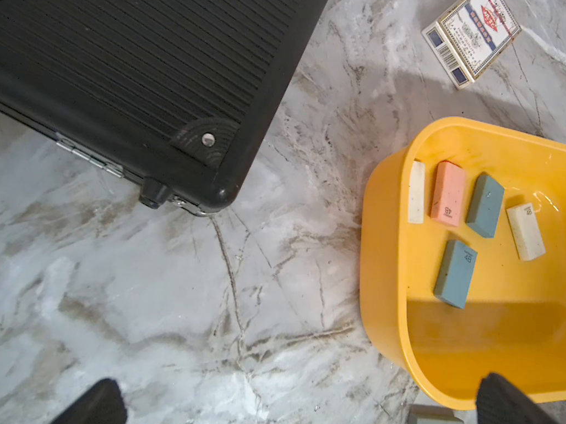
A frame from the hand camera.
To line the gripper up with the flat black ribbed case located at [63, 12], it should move 0.104 m left and 0.077 m up.
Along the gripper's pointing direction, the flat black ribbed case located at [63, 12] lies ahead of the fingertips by 0.116 m.
